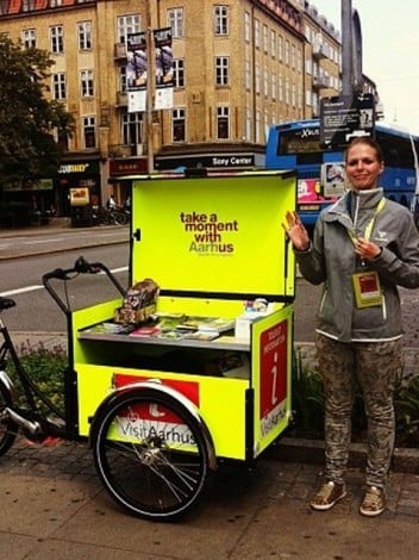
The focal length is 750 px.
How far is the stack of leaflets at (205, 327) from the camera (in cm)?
438.7
